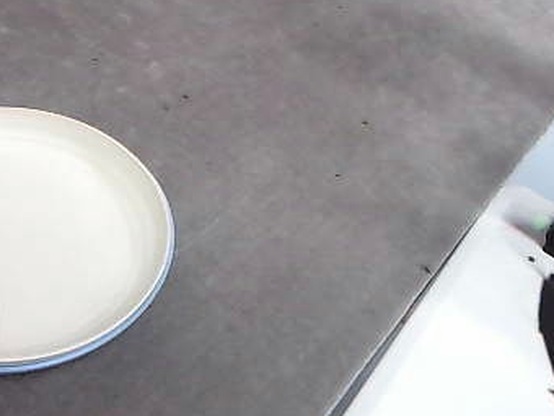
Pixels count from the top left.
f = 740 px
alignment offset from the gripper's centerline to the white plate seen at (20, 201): Left 174mm, then down 160mm
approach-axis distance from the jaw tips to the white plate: 356mm
